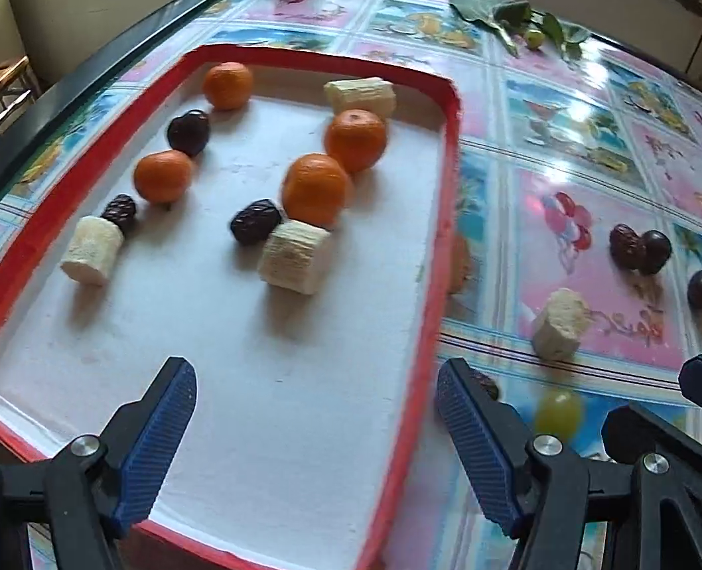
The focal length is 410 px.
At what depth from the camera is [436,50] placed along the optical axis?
343 mm

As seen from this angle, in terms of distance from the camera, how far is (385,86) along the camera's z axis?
242 millimetres

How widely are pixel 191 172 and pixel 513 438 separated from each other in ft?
0.64

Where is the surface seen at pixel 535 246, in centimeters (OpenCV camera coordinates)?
(10.7, -2.0, 21.8)

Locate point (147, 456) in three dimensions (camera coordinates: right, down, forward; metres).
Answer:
(-0.043, 0.038, 0.075)

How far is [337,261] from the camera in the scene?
0.20 metres

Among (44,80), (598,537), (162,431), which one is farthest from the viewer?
(44,80)

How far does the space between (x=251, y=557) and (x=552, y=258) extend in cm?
21.0

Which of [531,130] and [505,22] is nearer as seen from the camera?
[531,130]

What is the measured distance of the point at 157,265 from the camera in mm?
188

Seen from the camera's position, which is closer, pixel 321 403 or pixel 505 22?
pixel 321 403

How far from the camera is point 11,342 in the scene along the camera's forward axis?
155 millimetres

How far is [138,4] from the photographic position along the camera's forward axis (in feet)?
3.58

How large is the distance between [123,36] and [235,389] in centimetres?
40.7

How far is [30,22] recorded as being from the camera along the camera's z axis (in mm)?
1098

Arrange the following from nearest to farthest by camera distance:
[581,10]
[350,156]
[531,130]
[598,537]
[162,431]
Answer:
1. [162,431]
2. [598,537]
3. [350,156]
4. [531,130]
5. [581,10]

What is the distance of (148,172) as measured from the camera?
0.19 meters

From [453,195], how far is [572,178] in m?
0.13

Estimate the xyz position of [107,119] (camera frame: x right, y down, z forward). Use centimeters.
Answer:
(-18.7, -12.7, 25.6)

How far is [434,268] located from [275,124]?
149 mm

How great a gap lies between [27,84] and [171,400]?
4.871 ft

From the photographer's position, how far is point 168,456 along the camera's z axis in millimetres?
87

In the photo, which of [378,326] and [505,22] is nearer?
[378,326]
